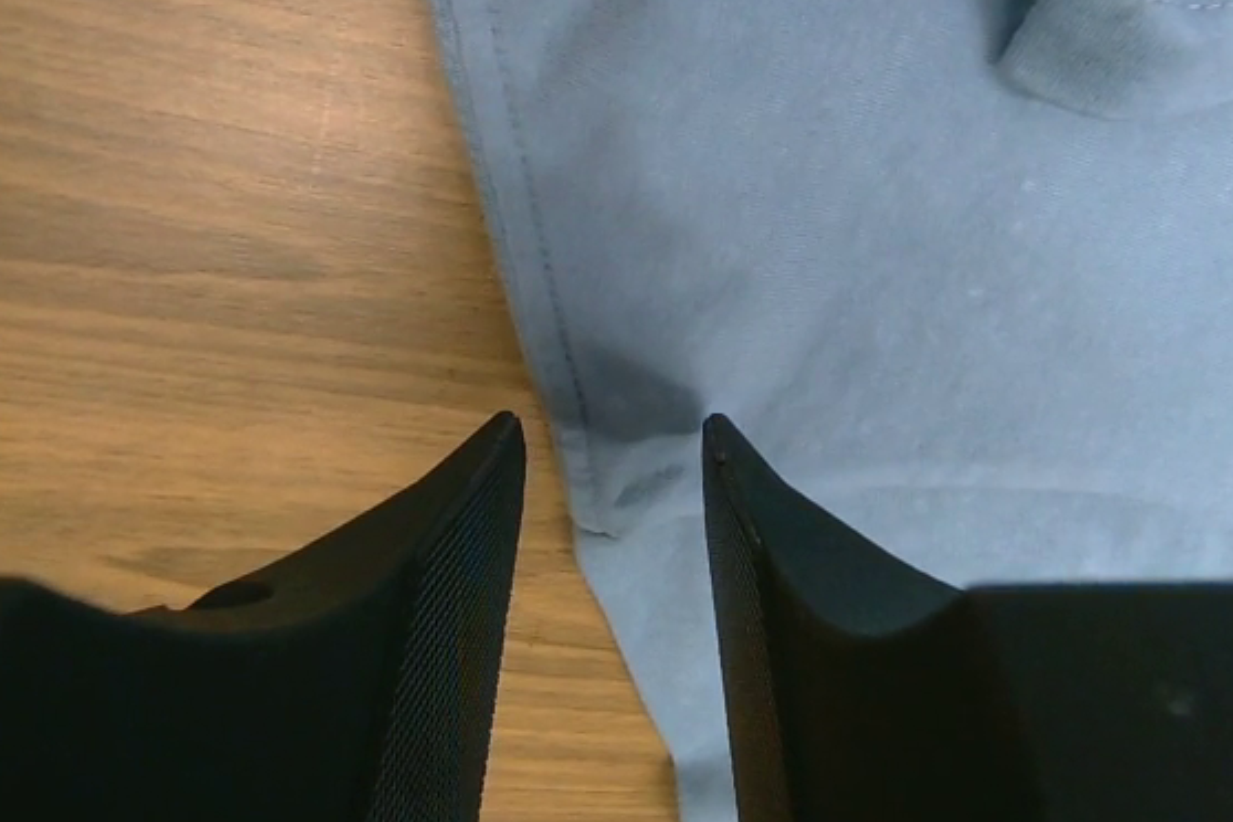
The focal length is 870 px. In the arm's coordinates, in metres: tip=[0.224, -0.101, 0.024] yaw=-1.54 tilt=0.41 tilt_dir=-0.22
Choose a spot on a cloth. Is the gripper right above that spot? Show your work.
Cloth: at (900, 116)
Where the gripper would land: (603, 399)
Gap right in the picture ≈ 0.050 m
Gap up in the picture ≈ 0.050 m
Picture right, in the arm's axes = (cos(yaw), sin(yaw)) = (cos(-1.54), sin(-1.54)) = (0.031, -1.000)
Picture up, in the arm's axes = (-sin(yaw), cos(yaw)) = (1.000, 0.031)
Move = gap right * picture right + gap up * picture up = 0.050 * (0.031, -1.000) + 0.050 * (1.000, 0.031) = (0.052, -0.048) m
New position = tip + move = (0.224, -0.101) + (0.052, -0.048) = (0.276, -0.149) m
Length of the move = sqrt(0.052^2 + (-0.048)^2) = 0.071 m
Lined up (within 0.02 m)? 0.071 >= 0.02, so no
